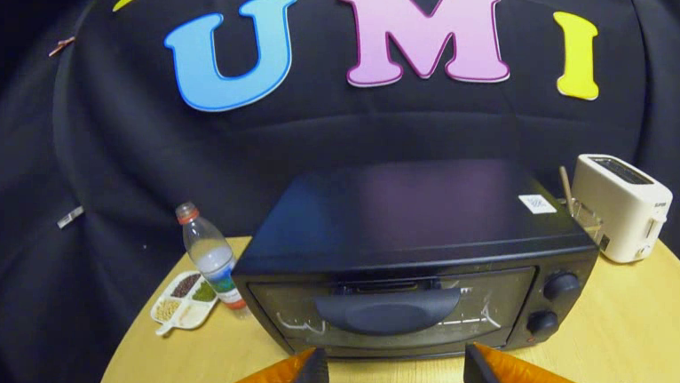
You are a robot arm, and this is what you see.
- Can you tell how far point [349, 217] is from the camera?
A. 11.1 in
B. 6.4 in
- A
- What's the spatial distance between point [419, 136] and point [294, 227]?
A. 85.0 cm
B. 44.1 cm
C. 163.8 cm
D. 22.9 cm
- B
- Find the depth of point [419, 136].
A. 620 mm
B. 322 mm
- A
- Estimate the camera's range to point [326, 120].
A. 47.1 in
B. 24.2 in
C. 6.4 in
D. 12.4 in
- B
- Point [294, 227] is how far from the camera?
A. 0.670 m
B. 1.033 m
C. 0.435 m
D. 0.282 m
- D
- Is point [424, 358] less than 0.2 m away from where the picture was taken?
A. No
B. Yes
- A
